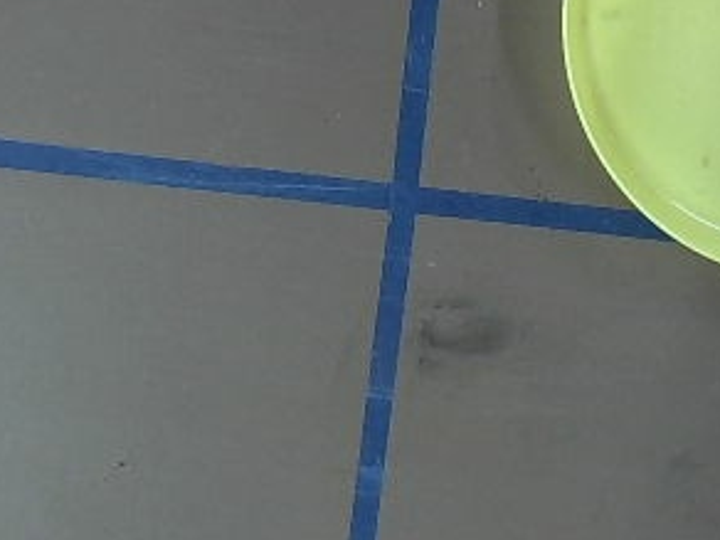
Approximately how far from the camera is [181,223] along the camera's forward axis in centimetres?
41.2

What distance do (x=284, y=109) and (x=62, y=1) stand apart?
8.5 cm

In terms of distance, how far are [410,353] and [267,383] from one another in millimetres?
54

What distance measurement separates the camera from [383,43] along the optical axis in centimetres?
40.9

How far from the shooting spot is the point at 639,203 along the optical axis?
0.396m

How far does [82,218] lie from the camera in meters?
0.410

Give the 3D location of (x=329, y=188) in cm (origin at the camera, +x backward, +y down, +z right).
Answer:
(-41.3, -2.9, -1.1)

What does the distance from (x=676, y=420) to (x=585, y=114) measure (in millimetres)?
122

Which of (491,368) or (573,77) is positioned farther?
(491,368)

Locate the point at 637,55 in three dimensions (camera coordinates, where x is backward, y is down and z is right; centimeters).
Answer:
(-40.9, -7.7, 10.0)

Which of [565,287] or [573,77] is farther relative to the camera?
[565,287]

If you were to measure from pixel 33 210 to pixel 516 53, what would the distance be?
0.596 ft

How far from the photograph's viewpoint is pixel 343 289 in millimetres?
417

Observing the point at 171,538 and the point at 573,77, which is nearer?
the point at 573,77

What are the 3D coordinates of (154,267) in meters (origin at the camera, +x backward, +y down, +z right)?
(-0.413, -0.001, -0.074)

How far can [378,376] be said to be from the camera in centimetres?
42.0

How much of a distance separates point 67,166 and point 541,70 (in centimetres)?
17.3

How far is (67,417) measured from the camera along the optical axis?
0.417 metres

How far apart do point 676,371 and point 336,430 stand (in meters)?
0.130

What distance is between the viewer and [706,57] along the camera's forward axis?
411 mm

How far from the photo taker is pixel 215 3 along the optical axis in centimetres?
40.5
